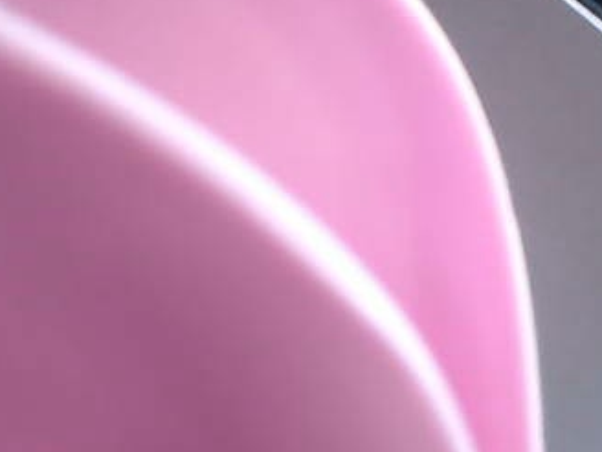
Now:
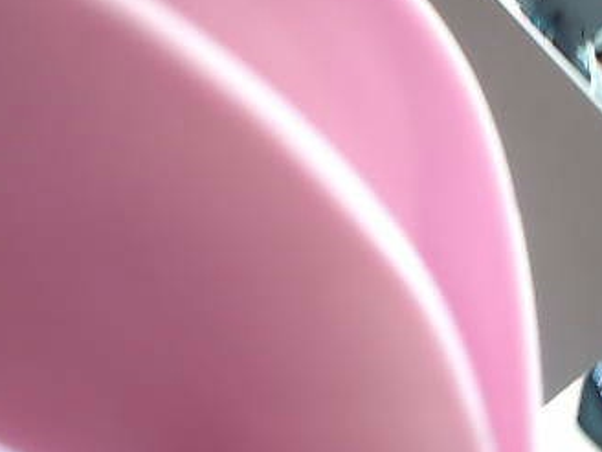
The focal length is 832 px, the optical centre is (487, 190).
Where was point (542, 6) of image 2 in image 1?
out of view
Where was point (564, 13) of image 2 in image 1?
out of view
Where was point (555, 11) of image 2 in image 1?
out of view
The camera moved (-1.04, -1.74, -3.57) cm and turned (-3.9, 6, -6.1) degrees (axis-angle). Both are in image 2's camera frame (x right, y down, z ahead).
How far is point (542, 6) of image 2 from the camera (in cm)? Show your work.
In image 1: out of view, so can't triangulate
Depth ≈ 366.0 cm
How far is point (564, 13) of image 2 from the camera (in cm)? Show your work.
In image 1: out of view, so can't triangulate
Depth ≈ 374.5 cm
